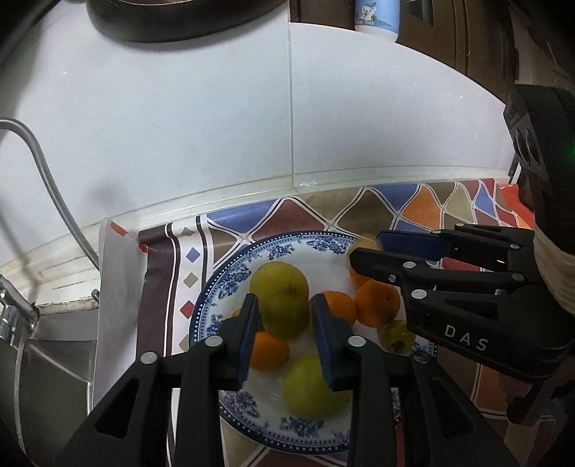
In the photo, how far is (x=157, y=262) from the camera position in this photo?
0.232m

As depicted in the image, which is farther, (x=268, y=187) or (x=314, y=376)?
(x=268, y=187)

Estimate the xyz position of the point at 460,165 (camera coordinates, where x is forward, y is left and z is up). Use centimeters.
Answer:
(31.9, -35.2, 15.9)

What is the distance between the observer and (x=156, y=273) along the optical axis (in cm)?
22.3

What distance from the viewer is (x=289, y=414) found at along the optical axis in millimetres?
122

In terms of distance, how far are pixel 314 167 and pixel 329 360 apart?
0.234m

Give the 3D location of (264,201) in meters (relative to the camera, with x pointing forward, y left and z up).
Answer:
(0.251, 0.024, 0.049)

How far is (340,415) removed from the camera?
118 millimetres

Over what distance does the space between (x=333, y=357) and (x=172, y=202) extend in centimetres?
24.1

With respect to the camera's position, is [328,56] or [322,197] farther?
[322,197]

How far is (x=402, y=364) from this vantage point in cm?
6.4

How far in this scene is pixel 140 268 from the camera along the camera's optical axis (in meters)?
0.214

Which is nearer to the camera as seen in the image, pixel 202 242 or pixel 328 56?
pixel 328 56

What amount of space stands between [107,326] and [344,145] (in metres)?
0.319

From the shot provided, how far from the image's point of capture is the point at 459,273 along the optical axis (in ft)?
0.256

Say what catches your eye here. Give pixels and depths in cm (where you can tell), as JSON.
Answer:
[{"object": "bottle", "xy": [376, 18]}, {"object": "large green-yellow fruit", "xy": [282, 298], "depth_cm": 15.8}, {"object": "white tiled wall", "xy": [323, 125], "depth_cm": 22.5}, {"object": "blue-and-white plate", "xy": [215, 287], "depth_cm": 20.0}]

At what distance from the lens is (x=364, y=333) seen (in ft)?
0.547

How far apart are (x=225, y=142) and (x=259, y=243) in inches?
4.55
